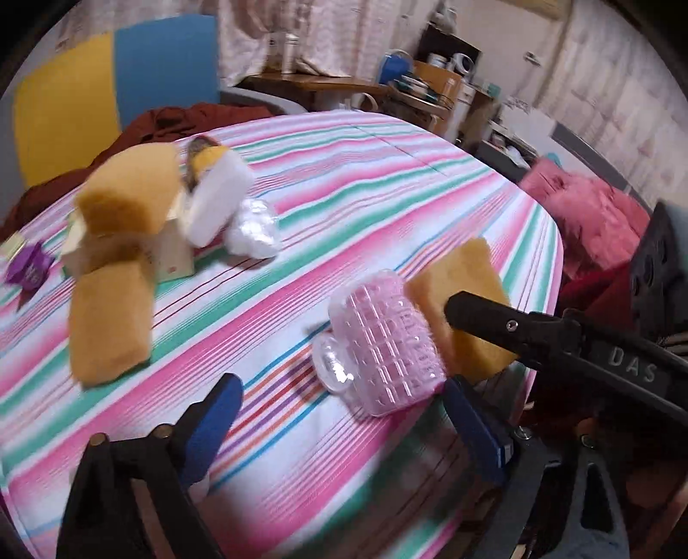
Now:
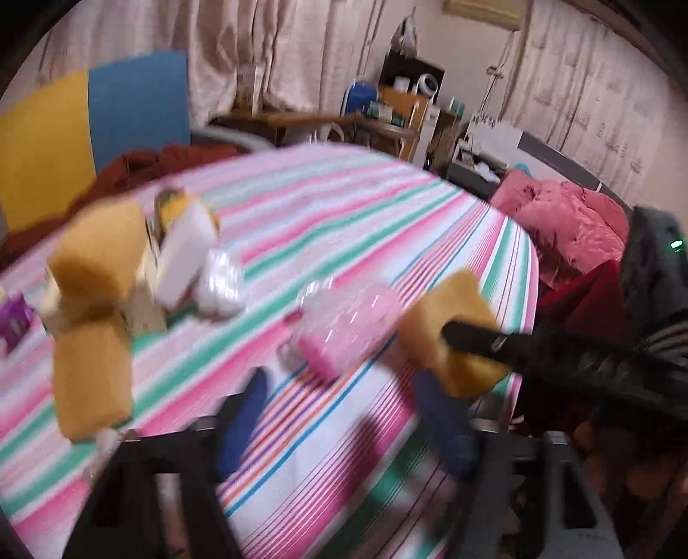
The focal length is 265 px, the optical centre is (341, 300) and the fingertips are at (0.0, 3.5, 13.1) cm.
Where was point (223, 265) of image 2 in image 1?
[257, 212]
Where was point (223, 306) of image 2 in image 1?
[256, 250]
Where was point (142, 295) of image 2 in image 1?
[170, 238]
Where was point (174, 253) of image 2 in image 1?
[211, 195]
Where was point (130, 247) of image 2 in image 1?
[165, 187]
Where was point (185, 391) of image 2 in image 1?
[208, 335]
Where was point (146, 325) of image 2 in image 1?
[172, 269]
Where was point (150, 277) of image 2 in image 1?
[181, 221]
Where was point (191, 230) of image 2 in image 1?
[226, 175]
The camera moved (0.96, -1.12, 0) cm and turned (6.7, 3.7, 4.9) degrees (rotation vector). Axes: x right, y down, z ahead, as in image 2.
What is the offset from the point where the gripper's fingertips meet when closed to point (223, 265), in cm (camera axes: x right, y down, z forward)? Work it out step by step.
Same point in image 1: (257, 212)
Lens distortion: too large to triangulate
Depth by eye ≈ 17.4 cm
Right of the camera ≈ -8.4 cm
Down from the camera ≈ -2.5 cm
Offset = (right, down, depth) − fingertips = (-8.4, -2.5, 17.4) − (0.0, 3.5, 13.1) = (-8.4, -6.0, 4.3) cm
Would the fingertips close on that exact spot? no
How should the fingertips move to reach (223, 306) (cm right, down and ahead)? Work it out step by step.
Same point in image 1: (256, 250)
Lens distortion: too large to triangulate
Depth by eye ≈ 16.7 cm
Right of the camera ≈ -8.0 cm
Down from the camera ≈ 0.4 cm
Offset = (right, down, depth) − fingertips = (-8.0, 0.4, 16.7) − (0.0, 3.5, 13.1) = (-8.0, -3.1, 3.6) cm
Would the fingertips close on that exact spot? no
